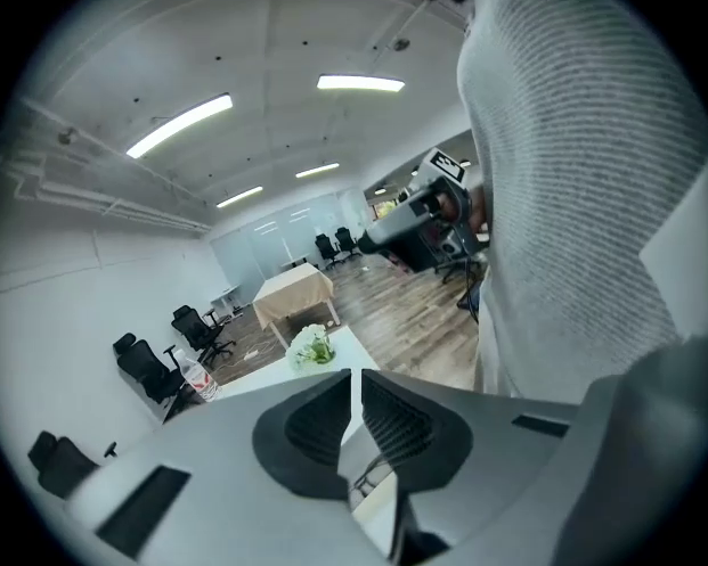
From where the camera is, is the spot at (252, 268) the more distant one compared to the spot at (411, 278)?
yes
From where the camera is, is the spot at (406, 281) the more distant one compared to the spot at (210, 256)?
no
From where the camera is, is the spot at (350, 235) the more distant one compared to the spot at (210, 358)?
yes
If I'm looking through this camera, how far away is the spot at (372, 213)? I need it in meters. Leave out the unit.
5.87
